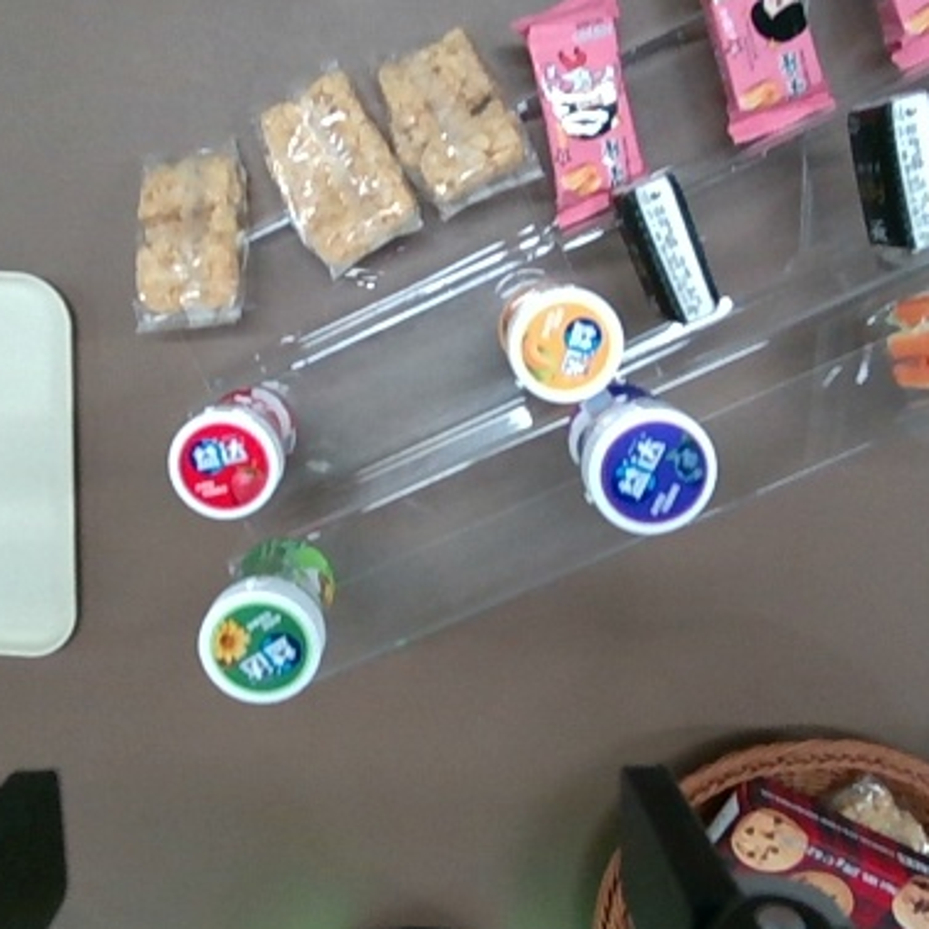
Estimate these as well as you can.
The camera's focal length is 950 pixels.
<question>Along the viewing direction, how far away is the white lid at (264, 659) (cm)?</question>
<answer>42.2</answer>
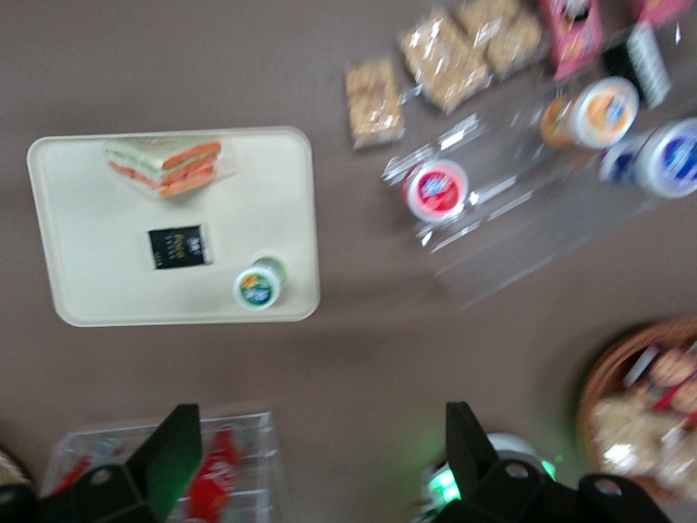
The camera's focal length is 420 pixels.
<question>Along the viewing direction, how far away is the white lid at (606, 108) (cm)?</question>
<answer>39.5</answer>
